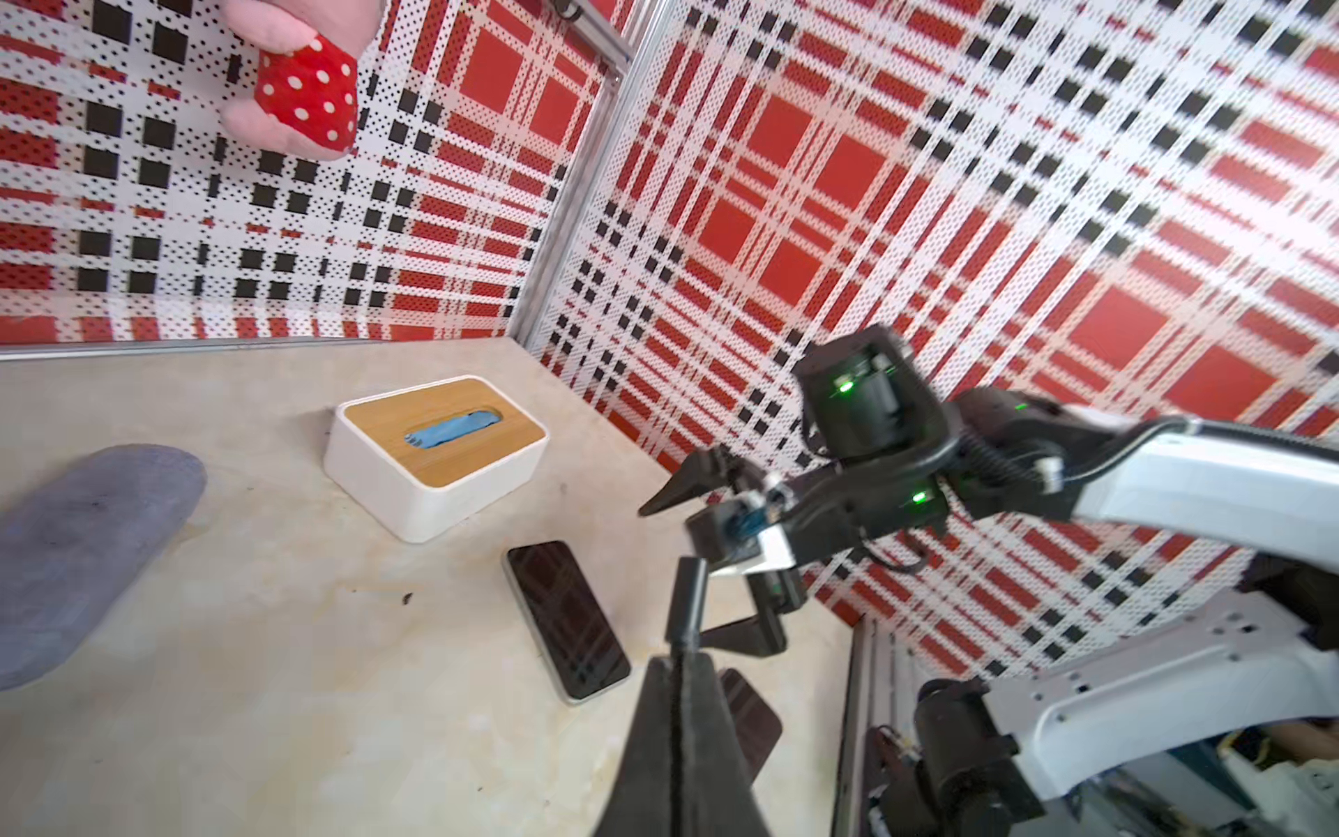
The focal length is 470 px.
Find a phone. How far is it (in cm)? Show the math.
Pixel: (588, 660)
Edges: (527, 545), (602, 690)
Size in the image = sqrt((602 - 527)^2 + (690 - 545)^2) = 163 px
Real size ≈ 14.5 cm
Distance from the camera = focal length * real size / size in the image = 470 * 14.5 / 163 = 41.8 cm
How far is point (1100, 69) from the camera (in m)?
0.52
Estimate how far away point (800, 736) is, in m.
0.47
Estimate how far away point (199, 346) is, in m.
0.47
